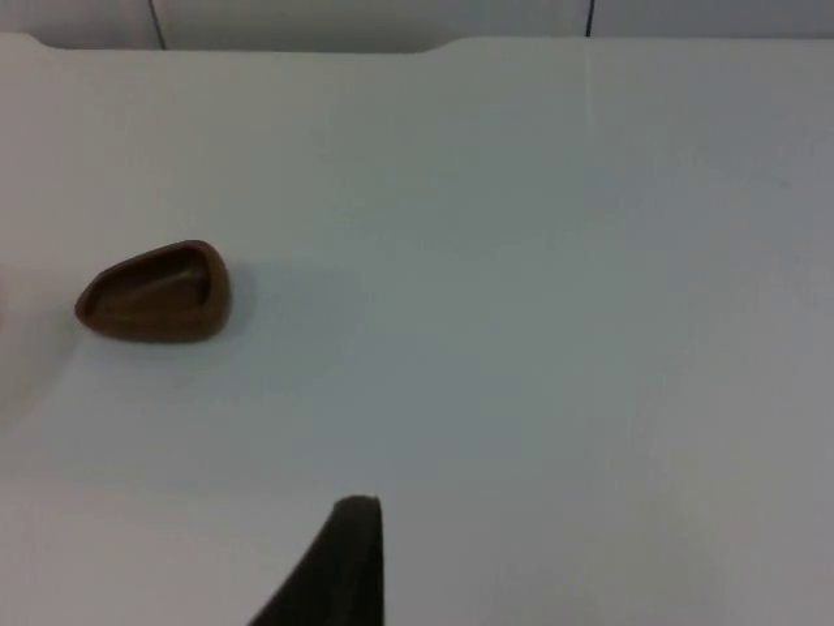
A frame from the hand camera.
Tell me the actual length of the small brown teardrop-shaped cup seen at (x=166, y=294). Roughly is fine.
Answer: I'd say 95 millimeters.
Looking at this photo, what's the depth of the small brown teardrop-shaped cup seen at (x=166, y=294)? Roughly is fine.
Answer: It's 526 millimeters away.
